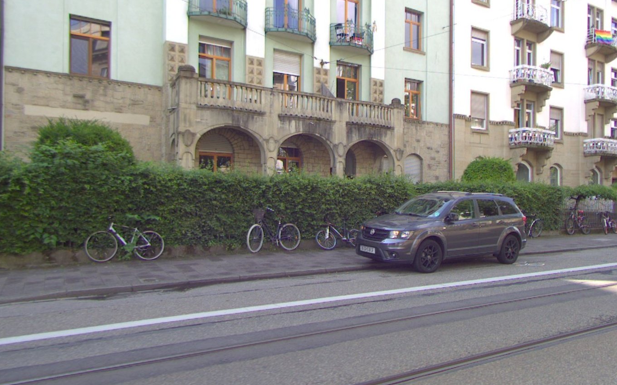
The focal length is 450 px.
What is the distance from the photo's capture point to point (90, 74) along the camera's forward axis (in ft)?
49.8

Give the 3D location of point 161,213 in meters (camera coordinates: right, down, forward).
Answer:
(-3.53, 0.49, 10.70)

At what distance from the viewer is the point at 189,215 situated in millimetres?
11009

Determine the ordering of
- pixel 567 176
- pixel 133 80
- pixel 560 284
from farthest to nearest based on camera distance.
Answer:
pixel 567 176, pixel 133 80, pixel 560 284

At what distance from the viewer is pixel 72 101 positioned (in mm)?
14929

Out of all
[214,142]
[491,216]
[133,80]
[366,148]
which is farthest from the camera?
[366,148]

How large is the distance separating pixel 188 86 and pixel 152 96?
6.94ft

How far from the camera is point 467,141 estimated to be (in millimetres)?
24897

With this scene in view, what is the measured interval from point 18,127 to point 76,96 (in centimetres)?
197

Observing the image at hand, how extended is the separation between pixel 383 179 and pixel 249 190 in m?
4.53

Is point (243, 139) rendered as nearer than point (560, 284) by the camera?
No

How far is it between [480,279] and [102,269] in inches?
284

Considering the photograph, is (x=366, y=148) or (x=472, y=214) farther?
(x=366, y=148)

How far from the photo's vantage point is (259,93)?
53.3ft

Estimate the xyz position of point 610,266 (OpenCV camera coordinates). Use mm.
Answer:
(6769, 1591, 10010)

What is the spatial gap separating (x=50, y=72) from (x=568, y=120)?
1186 inches

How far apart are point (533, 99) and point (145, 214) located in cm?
2508

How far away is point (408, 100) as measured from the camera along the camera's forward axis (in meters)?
23.0

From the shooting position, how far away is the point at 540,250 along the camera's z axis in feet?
43.7

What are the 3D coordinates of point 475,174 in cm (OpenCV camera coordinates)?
(624, -65, 1662)

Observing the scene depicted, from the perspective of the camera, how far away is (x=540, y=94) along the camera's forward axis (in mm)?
26969

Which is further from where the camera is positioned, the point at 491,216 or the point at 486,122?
the point at 486,122

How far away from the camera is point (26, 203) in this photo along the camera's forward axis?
919 centimetres
